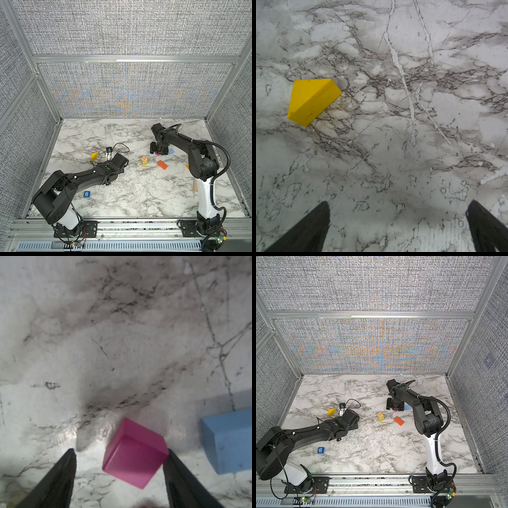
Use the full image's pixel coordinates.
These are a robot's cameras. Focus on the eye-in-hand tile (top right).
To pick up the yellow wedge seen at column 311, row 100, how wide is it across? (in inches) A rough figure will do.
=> around 2 in
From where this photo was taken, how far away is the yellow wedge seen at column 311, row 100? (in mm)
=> around 150 mm
